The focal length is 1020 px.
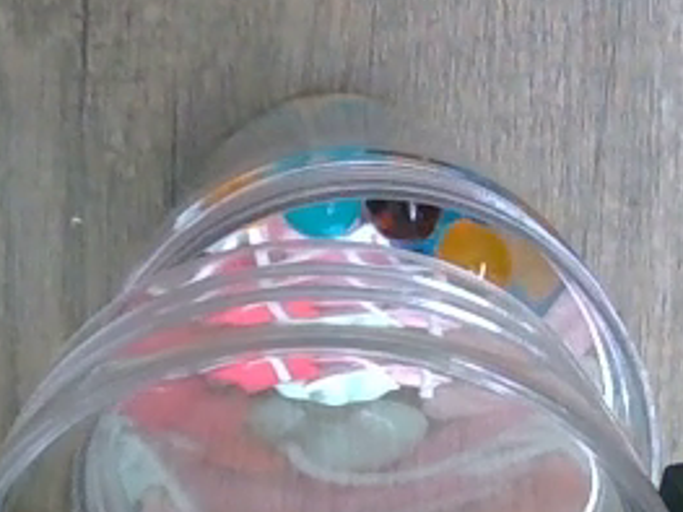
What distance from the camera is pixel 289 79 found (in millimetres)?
217

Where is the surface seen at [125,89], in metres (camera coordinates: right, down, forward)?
(-0.047, -0.036, 0.217)

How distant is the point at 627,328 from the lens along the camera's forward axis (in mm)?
229

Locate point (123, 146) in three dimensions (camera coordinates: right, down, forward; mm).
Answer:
(-48, -24, 220)

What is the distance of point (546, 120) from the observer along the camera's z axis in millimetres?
221

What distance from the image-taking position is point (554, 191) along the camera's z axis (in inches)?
8.86

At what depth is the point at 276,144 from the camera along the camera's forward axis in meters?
0.20

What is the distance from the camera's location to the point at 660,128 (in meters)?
0.22

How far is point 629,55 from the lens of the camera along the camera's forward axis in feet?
0.72

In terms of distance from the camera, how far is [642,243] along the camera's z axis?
0.23m

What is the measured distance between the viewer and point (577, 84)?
0.22 m
